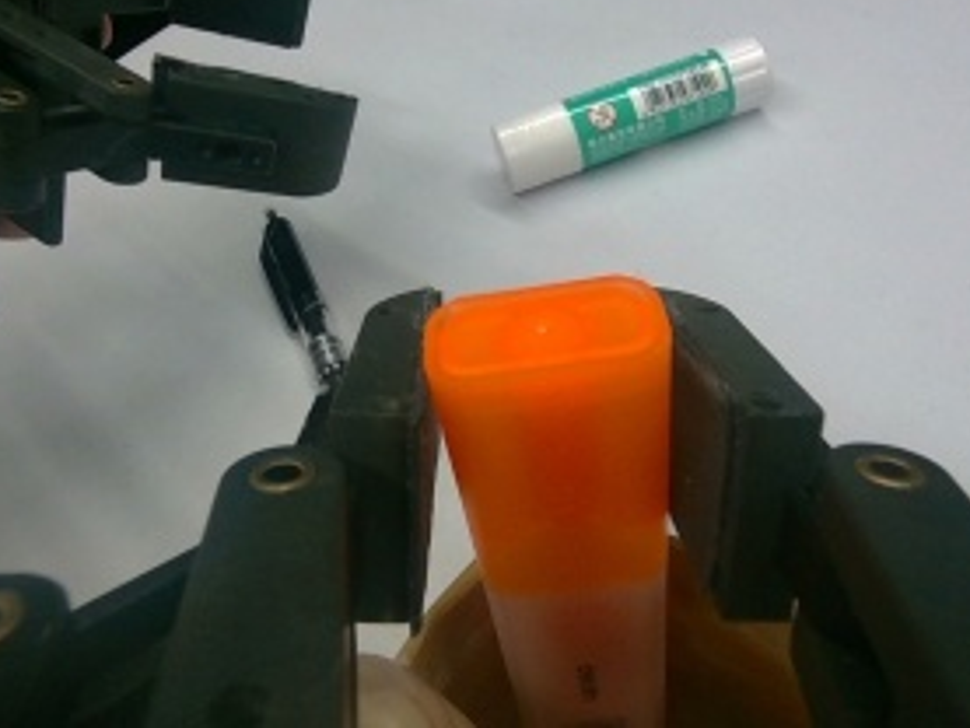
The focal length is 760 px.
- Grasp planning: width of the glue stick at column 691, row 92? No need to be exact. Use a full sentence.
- The breadth of the glue stick at column 691, row 92 is about 23 mm.
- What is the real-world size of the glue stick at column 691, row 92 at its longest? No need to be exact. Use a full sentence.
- The estimated length of the glue stick at column 691, row 92 is 96 mm.
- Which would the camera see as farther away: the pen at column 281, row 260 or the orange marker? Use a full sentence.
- Measured from the camera, the farther of the pen at column 281, row 260 and the orange marker is the pen.
